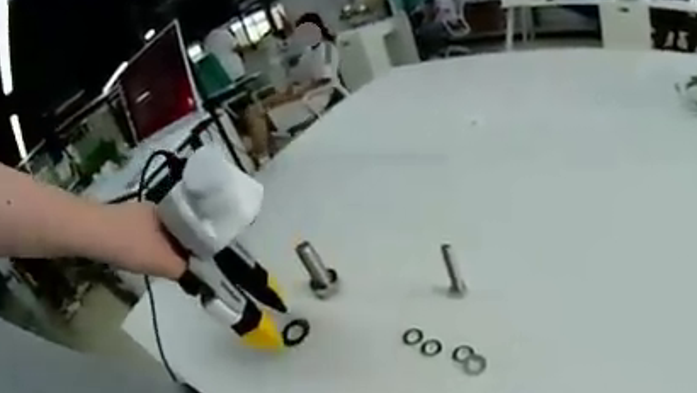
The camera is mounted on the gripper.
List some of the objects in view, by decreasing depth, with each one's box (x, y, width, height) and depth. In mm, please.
1. white desk: [338, 14, 82, 78], 3448 mm
2. metal bolt: [296, 242, 42, 56], 394 mm
3. black ring: [282, 318, 29, 29], 376 mm
4. metal bolt: [440, 243, 26, 55], 342 mm

